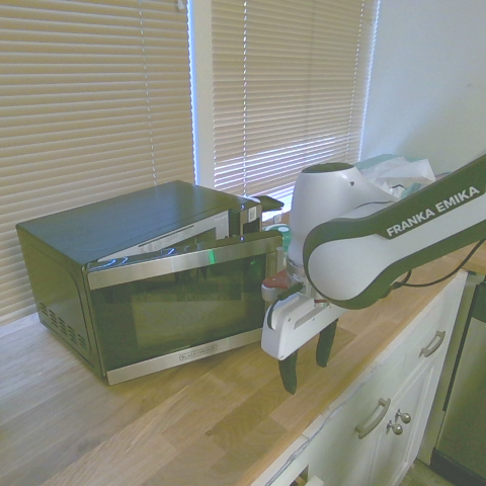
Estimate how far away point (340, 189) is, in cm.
49.7
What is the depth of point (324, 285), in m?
0.426
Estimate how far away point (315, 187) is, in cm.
50.3
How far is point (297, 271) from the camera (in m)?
0.555
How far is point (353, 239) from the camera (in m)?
0.399
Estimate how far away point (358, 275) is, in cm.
40.0
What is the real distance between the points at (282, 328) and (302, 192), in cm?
17.8
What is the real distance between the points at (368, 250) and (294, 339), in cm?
21.4
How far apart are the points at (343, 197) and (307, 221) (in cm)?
5.3
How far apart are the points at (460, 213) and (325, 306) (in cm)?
29.1
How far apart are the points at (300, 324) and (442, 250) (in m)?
0.248
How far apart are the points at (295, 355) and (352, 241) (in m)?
0.253
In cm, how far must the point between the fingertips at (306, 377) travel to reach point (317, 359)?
4.1
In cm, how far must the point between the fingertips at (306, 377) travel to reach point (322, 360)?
4.1
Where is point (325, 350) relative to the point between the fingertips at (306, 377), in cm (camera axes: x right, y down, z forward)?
3.3, -4.1, 0.7
